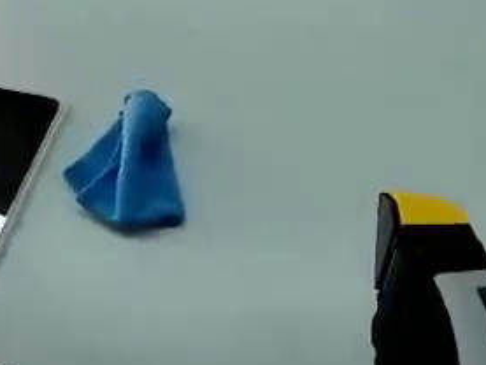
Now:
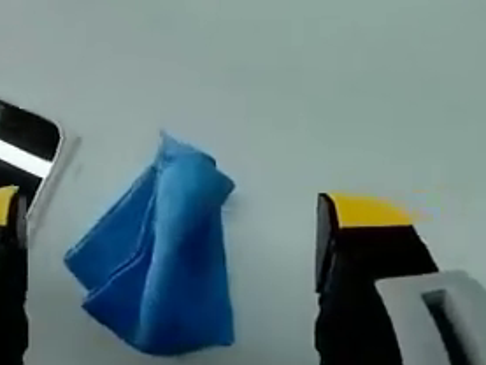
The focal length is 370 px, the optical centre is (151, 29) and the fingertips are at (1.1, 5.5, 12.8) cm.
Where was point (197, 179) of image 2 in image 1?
[146, 106]
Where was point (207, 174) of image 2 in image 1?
[154, 104]
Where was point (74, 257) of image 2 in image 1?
[70, 169]
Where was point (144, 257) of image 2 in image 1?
[116, 163]
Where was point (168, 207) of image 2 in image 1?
[129, 127]
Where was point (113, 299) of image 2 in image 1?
[95, 192]
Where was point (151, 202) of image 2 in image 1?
[120, 130]
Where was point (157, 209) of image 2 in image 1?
[123, 133]
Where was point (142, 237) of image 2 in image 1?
[115, 154]
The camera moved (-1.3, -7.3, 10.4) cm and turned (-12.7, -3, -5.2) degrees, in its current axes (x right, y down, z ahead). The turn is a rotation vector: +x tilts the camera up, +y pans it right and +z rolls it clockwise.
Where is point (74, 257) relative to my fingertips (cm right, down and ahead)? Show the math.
In image 1: (70, 169)
Lens distortion: too large to triangulate
Depth by eye ≈ 15.8 cm
Right of the camera ≈ -3.9 cm
Down from the camera ≈ 11.5 cm
Offset = (right, down, depth) - fingertips = (-3.9, 11.5, 15.8) - (1.1, 5.5, 12.8) = (-5.0, 6.0, 3.0) cm
Is that point where the fingertips would close? no
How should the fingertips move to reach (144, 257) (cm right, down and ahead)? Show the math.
In image 1: (116, 163)
Lens distortion: too large to triangulate
Depth by eye ≈ 14.7 cm
Right of the camera ≈ -0.3 cm
Down from the camera ≈ 10.5 cm
Offset = (right, down, depth) - fingertips = (-0.3, 10.5, 14.7) - (1.1, 5.5, 12.8) = (-1.4, 5.0, 1.9) cm
Is that point where the fingertips would close? no
